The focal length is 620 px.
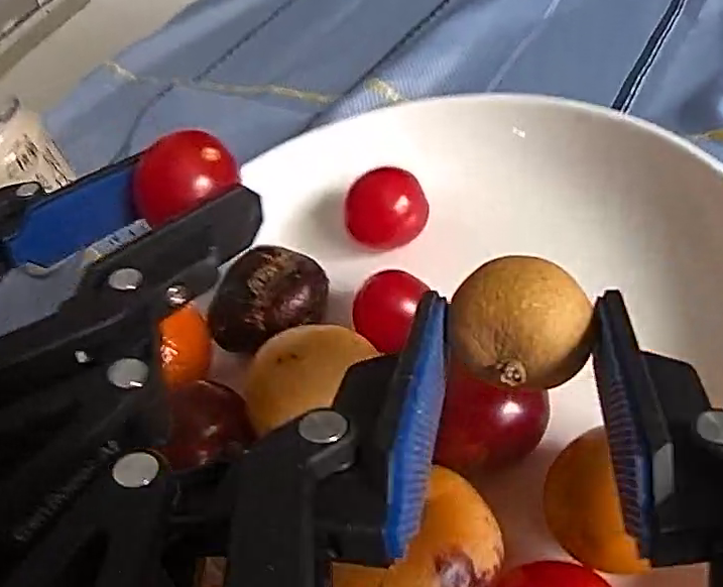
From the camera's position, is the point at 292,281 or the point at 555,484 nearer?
the point at 555,484

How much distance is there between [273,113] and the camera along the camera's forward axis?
1.208 feet

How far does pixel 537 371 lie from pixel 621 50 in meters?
0.249

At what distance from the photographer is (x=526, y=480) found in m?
0.169

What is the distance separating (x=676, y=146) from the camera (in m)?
0.181

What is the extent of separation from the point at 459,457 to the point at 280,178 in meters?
0.151

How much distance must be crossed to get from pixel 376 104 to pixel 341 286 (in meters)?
0.125

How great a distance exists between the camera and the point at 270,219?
260mm

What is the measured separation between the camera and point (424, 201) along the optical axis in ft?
0.753

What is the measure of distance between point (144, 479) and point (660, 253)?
170mm

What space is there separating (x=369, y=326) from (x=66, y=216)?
0.096 metres

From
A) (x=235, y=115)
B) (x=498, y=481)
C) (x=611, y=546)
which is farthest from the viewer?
(x=235, y=115)

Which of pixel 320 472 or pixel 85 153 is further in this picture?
pixel 85 153

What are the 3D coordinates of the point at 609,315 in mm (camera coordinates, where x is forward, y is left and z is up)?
(106, -44, -5)

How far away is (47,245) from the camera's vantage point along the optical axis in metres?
0.155

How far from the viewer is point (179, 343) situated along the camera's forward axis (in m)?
0.209

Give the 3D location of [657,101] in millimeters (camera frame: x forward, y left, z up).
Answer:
(253, -136, 87)

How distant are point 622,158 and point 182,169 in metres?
0.146

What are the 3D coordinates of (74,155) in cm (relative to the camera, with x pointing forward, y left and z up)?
(43.5, 22.6, 9.1)

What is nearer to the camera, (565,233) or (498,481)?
(498,481)

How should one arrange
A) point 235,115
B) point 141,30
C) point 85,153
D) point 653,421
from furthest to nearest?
point 141,30 > point 85,153 > point 235,115 > point 653,421

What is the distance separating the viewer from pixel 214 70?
1.473ft

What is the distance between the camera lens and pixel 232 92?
0.409 meters
